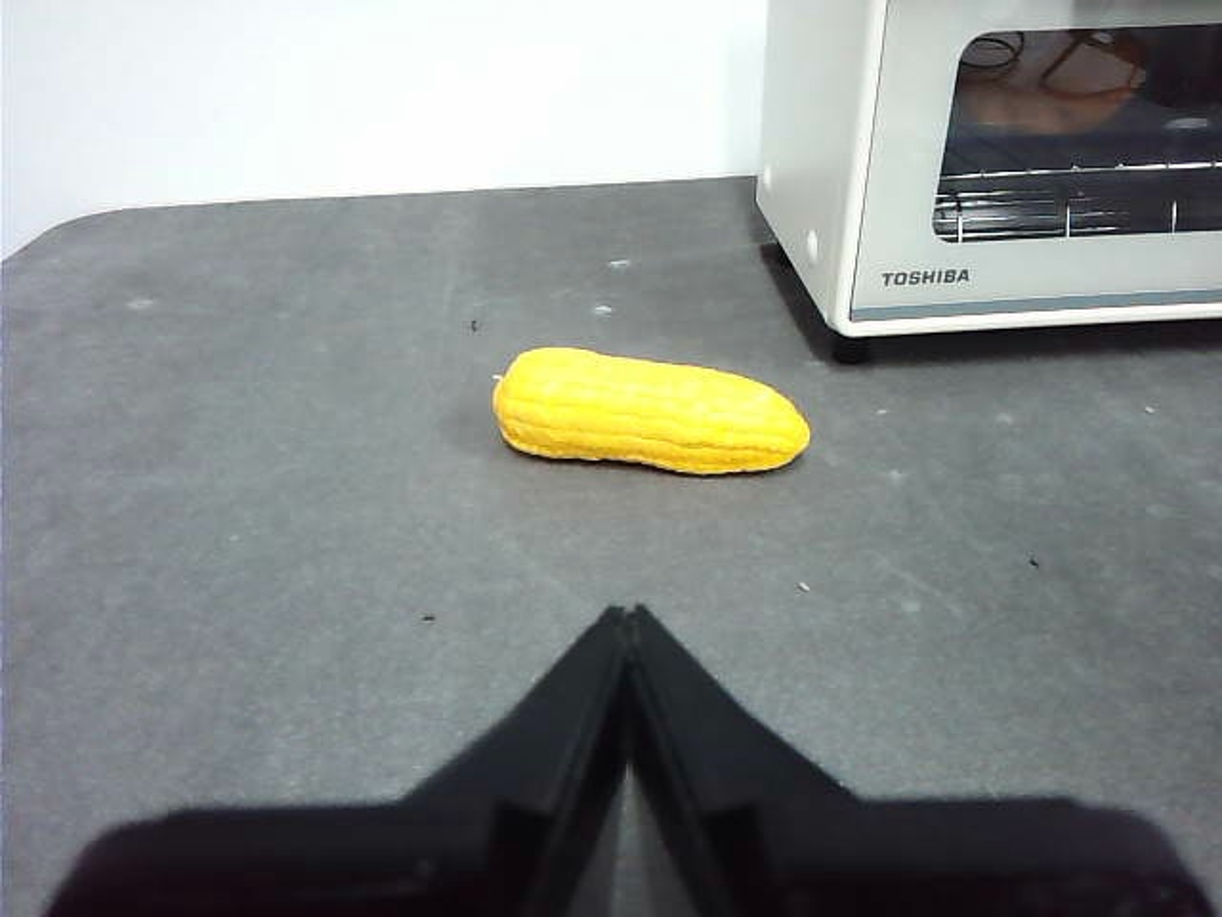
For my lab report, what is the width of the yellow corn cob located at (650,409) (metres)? Approximately 0.044 m.
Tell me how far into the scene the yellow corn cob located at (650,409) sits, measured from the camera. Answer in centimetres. Approximately 35.3 cm.
